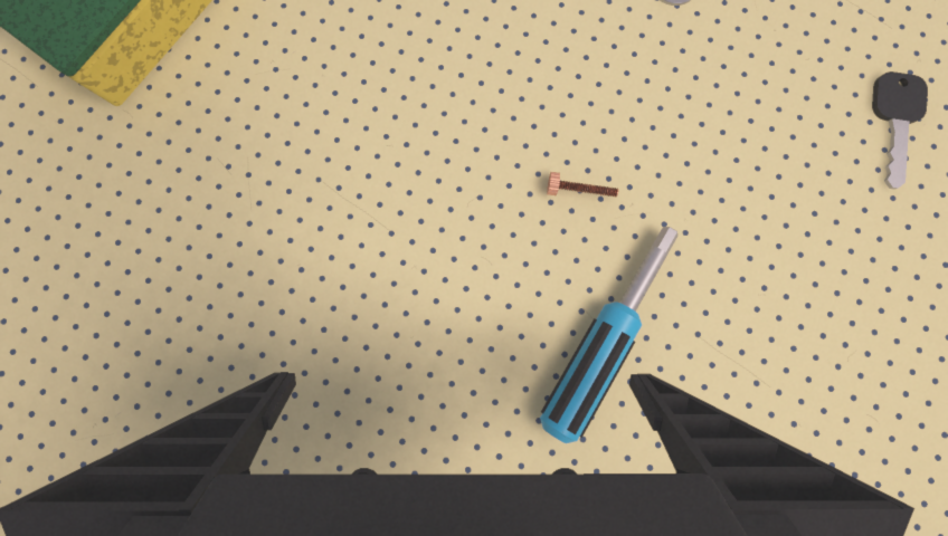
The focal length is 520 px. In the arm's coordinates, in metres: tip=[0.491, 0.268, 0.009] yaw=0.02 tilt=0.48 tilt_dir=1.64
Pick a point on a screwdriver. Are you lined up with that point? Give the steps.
Screwdriver: at (602, 352)
Going straight down, the gripper lands at: (467, 365)
Offset right in the image ≈ 0.052 m
Offset up in the image ≈ 0.007 m
Image right, in the arm's axes = (cos(yaw), sin(yaw)) = (cos(0.02), sin(0.02)) = (1.000, 0.020)
Image up, in the arm's axes = (-sin(yaw), cos(yaw)) = (-0.020, 1.000)
Move = offset right * image right + offset up * image up = 0.052 * (1.000, 0.020) + 0.007 * (-0.020, 1.000) = (0.052, 0.008) m
Goal = tip + move = (0.491, 0.268) + (0.052, 0.008) = (0.543, 0.276) m
Distance to move = sqrt(0.052^2 + 0.008^2) = 0.053 m
Lined up (within 0.02 m)? 0.053 >= 0.02, so no
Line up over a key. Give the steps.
Key: at (899, 116)
Going straight down, the gripper lands at: (467, 365)
Offset right in the image ≈ 0.184 m
Offset up in the image ≈ 0.106 m
Image right, in the arm's axes = (cos(yaw), sin(yaw)) = (cos(0.02), sin(0.02)) = (1.000, 0.020)
Image up, in the arm's axes = (-sin(yaw), cos(yaw)) = (-0.020, 1.000)
Move = offset right * image right + offset up * image up = 0.184 * (1.000, 0.020) + 0.106 * (-0.020, 1.000) = (0.182, 0.110) m
Goal = tip + move = (0.491, 0.268) + (0.182, 0.110) = (0.673, 0.378) m
Distance to move = sqrt(0.182^2 + 0.110^2) = 0.213 m
Lined up before moving (within 0.02 m)? 0.213 >= 0.02, so no
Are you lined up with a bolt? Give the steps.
Bolt: at (577, 187)
Going straight down, the gripper lands at: (467, 365)
Offset right in the image ≈ 0.045 m
Offset up in the image ≈ 0.074 m
Image right, in the arm's axes = (cos(yaw), sin(yaw)) = (cos(0.02), sin(0.02)) = (1.000, 0.020)
Image up, in the arm's axes = (-sin(yaw), cos(yaw)) = (-0.020, 1.000)
Move = offset right * image right + offset up * image up = 0.045 * (1.000, 0.020) + 0.074 * (-0.020, 1.000) = (0.044, 0.075) m
Goal = tip + move = (0.491, 0.268) + (0.044, 0.075) = (0.535, 0.343) m
Distance to move = sqrt(0.044^2 + 0.075^2) = 0.087 m
Lined up (within 0.02 m)? 0.087 >= 0.02, so no
